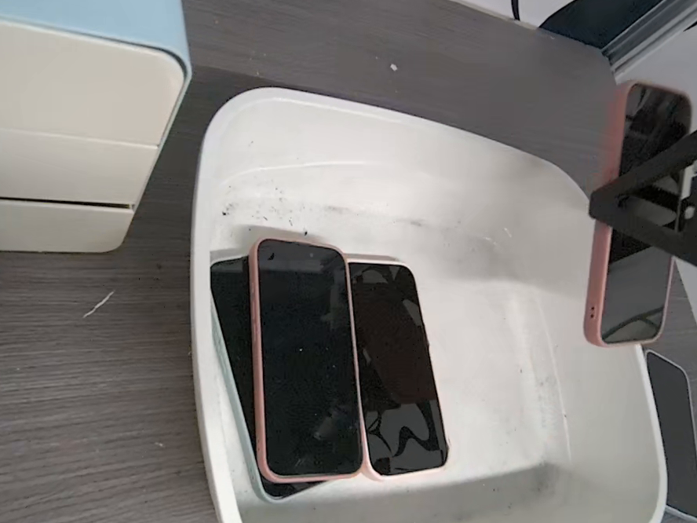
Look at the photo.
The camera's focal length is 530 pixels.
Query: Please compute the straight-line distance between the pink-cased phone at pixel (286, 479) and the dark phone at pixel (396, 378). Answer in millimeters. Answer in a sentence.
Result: A straight line from the pink-cased phone at pixel (286, 479) to the dark phone at pixel (396, 378) would be 113 mm long.
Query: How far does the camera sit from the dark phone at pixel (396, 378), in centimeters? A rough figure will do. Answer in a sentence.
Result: The dark phone at pixel (396, 378) is at a depth of 38 cm.
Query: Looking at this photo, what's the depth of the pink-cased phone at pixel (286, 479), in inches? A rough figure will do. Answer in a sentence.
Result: Looking through the camera, the pink-cased phone at pixel (286, 479) is about 12 in away.
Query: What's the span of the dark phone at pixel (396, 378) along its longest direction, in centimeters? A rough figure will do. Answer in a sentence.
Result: At its longest, the dark phone at pixel (396, 378) measures roughly 14 cm.
